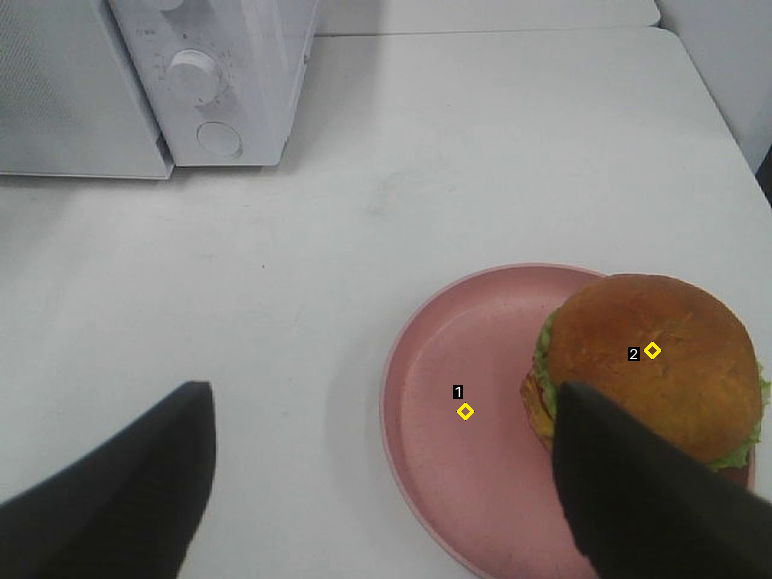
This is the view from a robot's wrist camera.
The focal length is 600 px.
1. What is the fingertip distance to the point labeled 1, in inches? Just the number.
10.4
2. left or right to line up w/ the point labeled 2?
right
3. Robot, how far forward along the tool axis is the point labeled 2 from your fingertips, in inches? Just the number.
5.7
